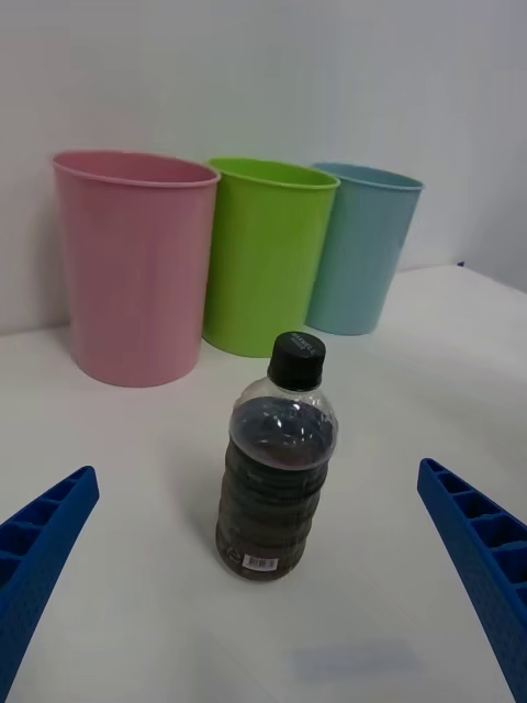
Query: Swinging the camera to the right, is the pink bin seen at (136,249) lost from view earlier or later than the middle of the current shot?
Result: earlier
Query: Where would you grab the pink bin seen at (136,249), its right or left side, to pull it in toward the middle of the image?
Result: right
